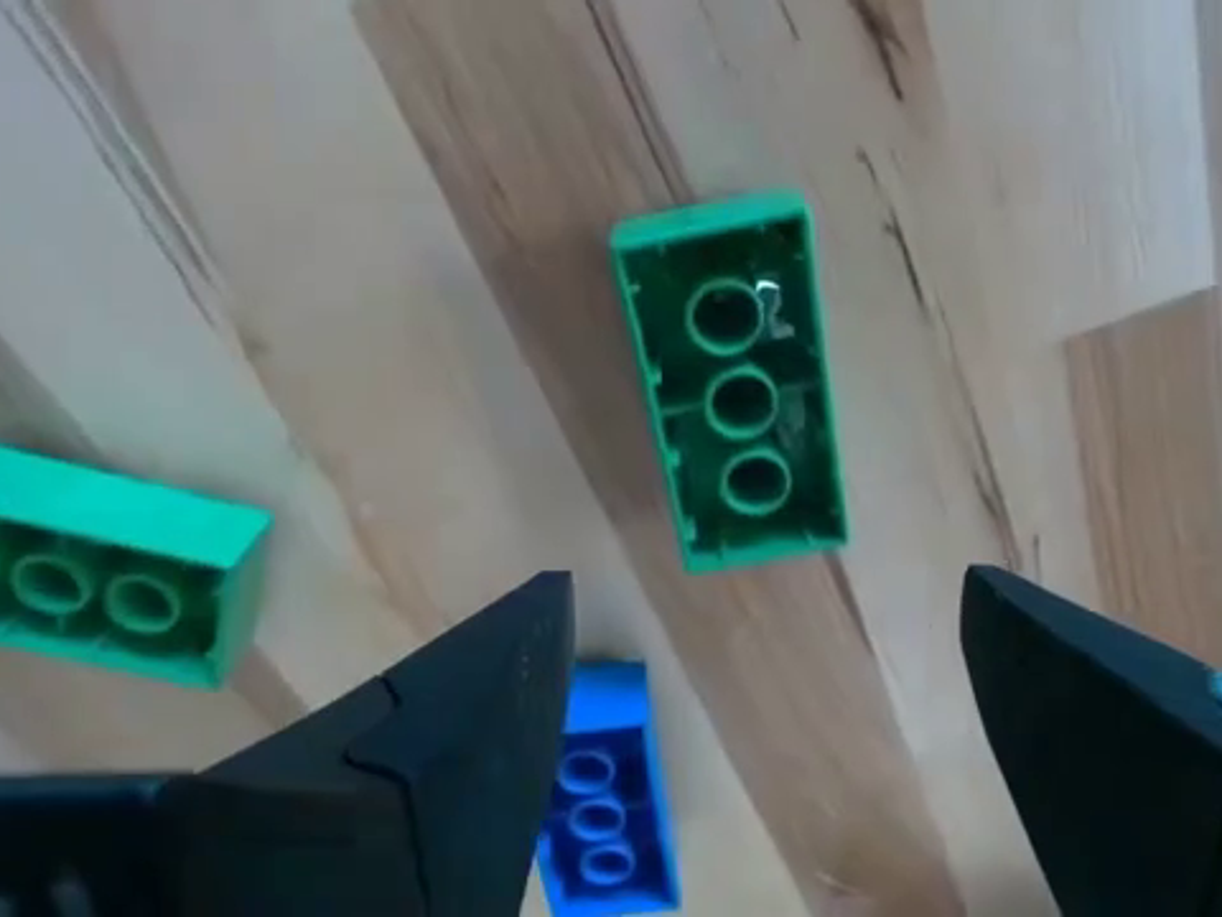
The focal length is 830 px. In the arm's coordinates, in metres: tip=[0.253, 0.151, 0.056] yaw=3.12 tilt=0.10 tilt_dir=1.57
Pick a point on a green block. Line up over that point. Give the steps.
Green block: at (39, 556)
Going straight down, the gripper lands at: (757, 451)
Error right in the image: about -0.133 m
Error up in the image: about -0.018 m
Image right, in the arm's axes = (cos(yaw), sin(yaw)) = (cos(3.12), sin(3.12)) = (-1.000, 0.022)
Image up, in the arm's axes = (-sin(yaw), cos(yaw)) = (-0.022, -1.000)
Move = error right * image right + error up * image up = -0.133 * (-1.000, 0.022) + (-0.018) * (-0.022, -1.000) = (0.133, 0.015) m
New position = tip + move = (0.253, 0.151) + (0.133, 0.015) = (0.386, 0.166) m
Length of the move = sqrt(0.133^2 + 0.015^2) = 0.134 m
Already lined up (within 0.02 m)? 0.134 >= 0.02, so no
